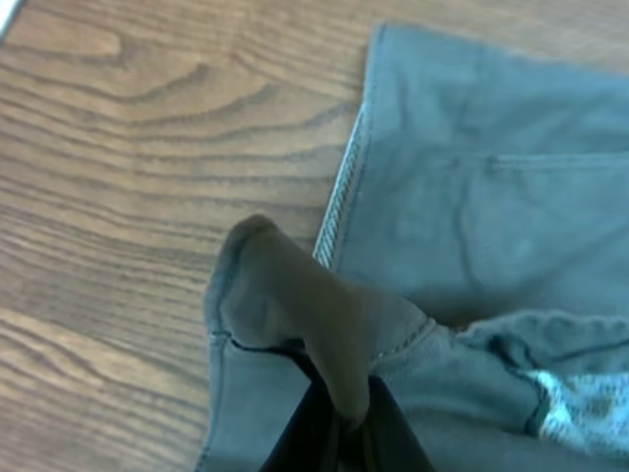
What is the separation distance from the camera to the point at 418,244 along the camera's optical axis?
18.2cm

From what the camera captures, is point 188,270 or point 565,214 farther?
point 188,270

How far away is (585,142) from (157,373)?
0.190m

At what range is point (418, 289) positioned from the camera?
0.180m

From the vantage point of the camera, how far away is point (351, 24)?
192 millimetres

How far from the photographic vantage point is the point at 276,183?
0.631 ft

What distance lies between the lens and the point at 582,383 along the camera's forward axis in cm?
16.5

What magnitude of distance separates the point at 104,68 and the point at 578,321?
21.5 cm

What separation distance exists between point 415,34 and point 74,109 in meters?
0.145

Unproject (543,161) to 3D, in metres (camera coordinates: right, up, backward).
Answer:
(0.089, 0.029, -0.177)

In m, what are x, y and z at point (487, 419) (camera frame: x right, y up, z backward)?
(0.063, -0.066, -0.168)

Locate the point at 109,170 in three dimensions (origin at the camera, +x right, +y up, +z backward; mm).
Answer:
(-84, 27, -202)

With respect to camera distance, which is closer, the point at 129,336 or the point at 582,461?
the point at 582,461

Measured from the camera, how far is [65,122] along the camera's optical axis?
0.674 ft

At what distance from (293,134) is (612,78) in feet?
0.420

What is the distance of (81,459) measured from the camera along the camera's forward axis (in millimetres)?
196

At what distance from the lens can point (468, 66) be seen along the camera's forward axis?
18.5 cm

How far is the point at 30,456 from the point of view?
19.8 centimetres

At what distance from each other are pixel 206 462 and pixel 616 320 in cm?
16.5

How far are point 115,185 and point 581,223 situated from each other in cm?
18.6

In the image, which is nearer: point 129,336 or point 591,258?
point 591,258
